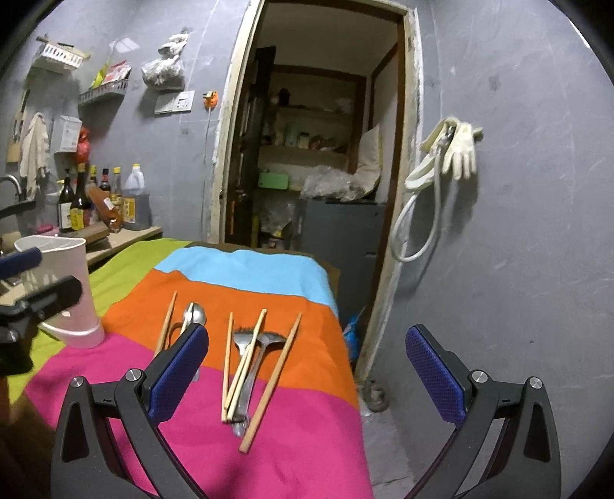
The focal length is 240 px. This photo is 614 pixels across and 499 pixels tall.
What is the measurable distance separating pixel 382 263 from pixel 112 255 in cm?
100.7

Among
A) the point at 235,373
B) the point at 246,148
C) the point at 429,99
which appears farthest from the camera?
the point at 246,148

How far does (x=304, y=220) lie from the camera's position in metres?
1.201

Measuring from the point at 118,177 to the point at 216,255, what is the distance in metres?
0.705

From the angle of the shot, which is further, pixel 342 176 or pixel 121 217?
pixel 342 176

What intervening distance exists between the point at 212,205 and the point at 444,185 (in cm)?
86.4

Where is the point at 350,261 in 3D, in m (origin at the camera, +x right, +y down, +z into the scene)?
(0.257, 0.031, 1.296)

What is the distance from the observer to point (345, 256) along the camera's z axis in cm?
128.4

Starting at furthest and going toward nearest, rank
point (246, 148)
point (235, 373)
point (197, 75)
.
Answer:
point (246, 148)
point (197, 75)
point (235, 373)

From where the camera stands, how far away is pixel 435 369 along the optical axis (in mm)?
74

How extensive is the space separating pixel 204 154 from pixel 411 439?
136.7 centimetres

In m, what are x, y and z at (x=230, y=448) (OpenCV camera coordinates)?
(-0.060, 0.155, 0.136)

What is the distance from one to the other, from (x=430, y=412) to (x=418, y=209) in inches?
30.39

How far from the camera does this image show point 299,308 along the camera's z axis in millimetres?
368

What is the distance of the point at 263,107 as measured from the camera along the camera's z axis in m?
1.407

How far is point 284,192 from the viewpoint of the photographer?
6.588 feet

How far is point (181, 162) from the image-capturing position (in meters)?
0.748

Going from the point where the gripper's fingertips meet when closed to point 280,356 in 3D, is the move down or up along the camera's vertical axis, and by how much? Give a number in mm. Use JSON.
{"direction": "down", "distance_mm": 79}

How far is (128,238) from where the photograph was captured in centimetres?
61.2

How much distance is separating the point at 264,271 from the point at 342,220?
829 millimetres

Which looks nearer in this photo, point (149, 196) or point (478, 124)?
point (478, 124)

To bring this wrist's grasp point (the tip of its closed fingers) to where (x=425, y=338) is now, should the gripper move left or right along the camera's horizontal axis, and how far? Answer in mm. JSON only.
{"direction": "right", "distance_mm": 52}

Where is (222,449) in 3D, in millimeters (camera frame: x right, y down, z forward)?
(-66, 155, 133)

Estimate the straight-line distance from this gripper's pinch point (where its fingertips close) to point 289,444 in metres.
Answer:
0.122

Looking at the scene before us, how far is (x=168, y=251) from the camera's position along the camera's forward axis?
509 mm

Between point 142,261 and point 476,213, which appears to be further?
point 476,213

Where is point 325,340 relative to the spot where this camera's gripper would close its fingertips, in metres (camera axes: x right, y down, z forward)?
(0.027, 0.076, 0.172)
